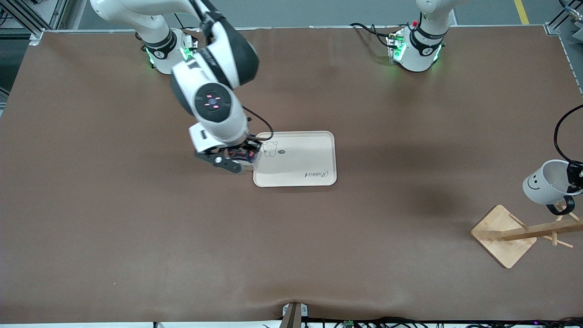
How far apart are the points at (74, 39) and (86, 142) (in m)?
0.541
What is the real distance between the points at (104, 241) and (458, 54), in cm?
158.0
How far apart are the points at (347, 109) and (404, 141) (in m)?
0.253
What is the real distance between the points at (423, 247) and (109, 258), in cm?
106.8
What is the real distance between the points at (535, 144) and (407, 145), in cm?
48.6
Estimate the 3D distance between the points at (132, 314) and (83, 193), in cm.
47.8
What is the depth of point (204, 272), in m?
1.004
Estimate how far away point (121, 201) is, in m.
1.098
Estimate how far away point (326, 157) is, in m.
1.132
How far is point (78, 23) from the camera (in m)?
2.431
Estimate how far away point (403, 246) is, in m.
1.016
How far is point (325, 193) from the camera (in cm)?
108.5
